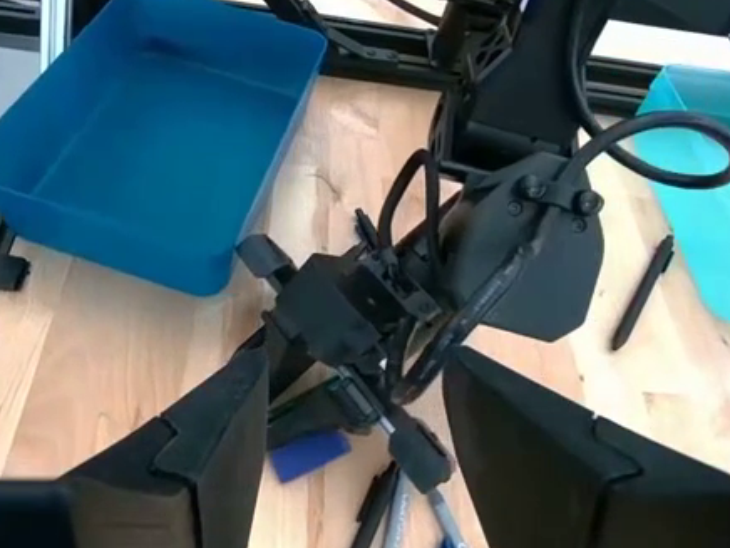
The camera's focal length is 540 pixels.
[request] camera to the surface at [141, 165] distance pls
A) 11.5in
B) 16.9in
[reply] B) 16.9in
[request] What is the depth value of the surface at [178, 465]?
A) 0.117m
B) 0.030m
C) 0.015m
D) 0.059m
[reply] D) 0.059m
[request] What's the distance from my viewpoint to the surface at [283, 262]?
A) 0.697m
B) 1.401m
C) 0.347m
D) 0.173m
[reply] C) 0.347m
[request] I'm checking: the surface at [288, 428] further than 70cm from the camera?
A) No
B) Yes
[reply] A) No
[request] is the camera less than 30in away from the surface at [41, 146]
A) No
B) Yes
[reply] B) Yes
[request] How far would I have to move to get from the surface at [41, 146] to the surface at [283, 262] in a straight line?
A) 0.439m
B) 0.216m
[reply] B) 0.216m
